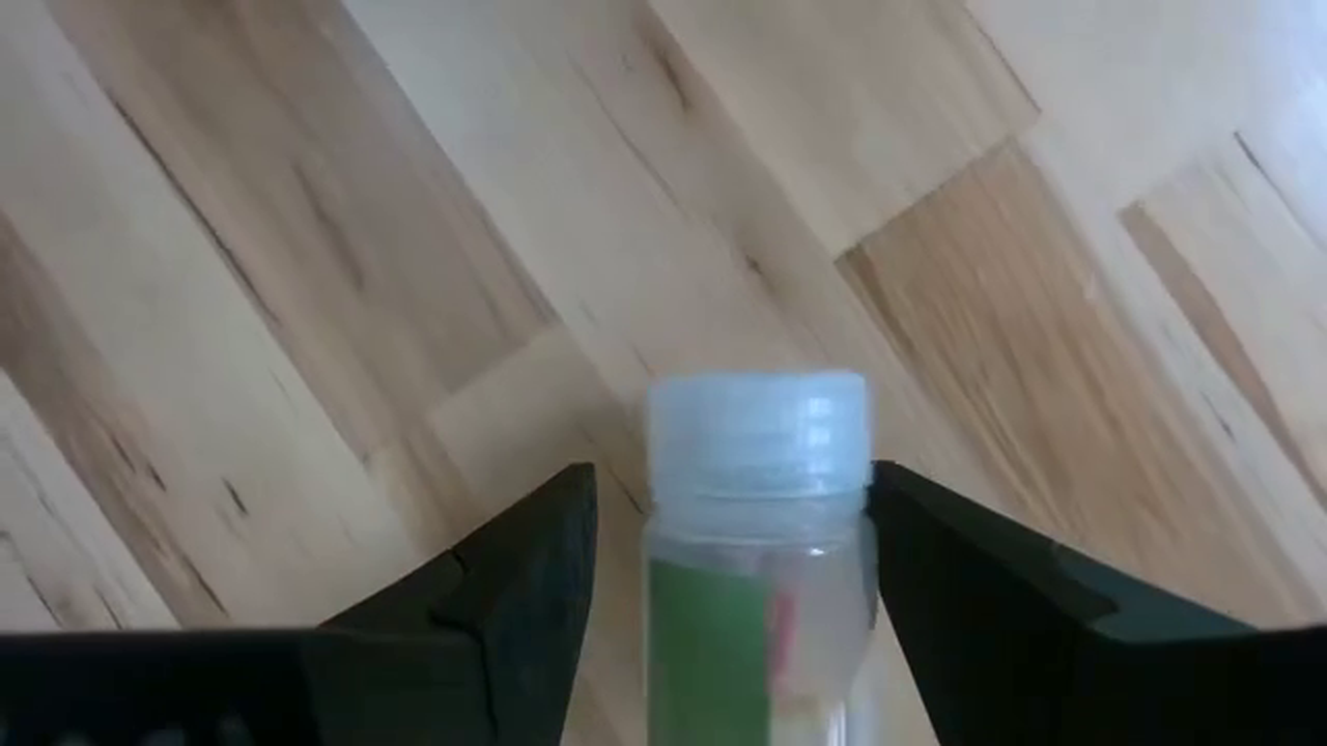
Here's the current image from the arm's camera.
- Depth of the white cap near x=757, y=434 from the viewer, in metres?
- 0.098 metres
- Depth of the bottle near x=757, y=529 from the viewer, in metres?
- 0.096 metres
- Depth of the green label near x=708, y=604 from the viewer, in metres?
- 0.097 metres
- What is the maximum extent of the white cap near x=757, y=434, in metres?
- 0.034 metres
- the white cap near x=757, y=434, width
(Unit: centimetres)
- 1.8 centimetres
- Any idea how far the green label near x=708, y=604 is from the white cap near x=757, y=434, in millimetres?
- 26 millimetres
